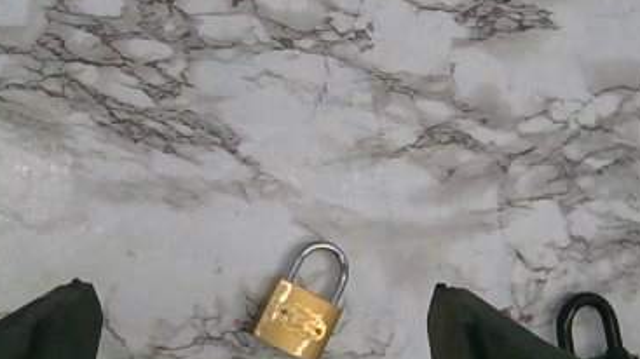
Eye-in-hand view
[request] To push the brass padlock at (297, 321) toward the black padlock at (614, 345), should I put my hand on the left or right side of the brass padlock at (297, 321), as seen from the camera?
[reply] left
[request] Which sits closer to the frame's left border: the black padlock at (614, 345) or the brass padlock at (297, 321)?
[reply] the brass padlock
